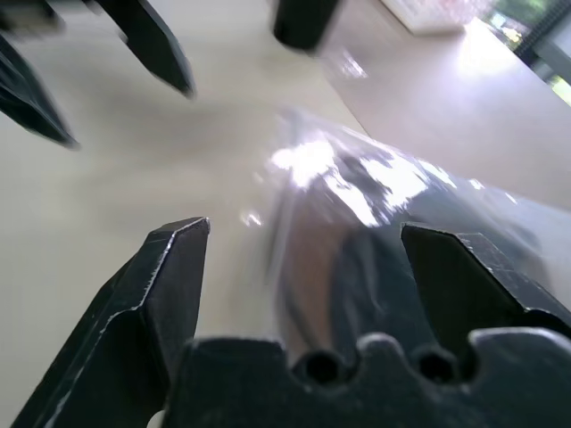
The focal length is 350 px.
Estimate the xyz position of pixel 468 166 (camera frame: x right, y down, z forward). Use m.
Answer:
(0.188, -0.047, 0.352)

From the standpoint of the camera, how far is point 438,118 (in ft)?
1.275

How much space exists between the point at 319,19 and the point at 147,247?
35.0cm

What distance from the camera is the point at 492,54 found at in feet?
1.780

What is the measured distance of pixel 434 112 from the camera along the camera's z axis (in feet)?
1.287

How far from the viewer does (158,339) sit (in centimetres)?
6.2

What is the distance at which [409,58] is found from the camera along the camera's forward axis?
45.0cm

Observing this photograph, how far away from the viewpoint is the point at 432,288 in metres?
0.087

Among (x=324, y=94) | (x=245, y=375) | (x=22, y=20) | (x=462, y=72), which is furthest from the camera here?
(x=462, y=72)

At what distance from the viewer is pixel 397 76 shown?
414 millimetres

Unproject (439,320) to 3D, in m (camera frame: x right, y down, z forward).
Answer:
(0.038, 0.026, 0.084)

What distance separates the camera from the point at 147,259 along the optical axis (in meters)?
0.069

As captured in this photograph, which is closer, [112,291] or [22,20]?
[112,291]

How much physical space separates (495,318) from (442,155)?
31.8cm

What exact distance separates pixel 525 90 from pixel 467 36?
0.418 feet

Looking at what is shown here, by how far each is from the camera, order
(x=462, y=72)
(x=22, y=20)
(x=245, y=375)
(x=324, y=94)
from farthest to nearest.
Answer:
(x=462, y=72), (x=324, y=94), (x=22, y=20), (x=245, y=375)

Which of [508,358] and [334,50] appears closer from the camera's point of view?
[508,358]

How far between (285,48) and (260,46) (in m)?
0.029

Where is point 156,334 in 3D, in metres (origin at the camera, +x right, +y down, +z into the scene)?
(-0.022, 0.021, 0.061)

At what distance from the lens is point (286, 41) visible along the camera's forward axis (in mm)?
366

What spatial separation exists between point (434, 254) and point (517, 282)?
0.92 inches

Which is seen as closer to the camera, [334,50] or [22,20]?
[22,20]
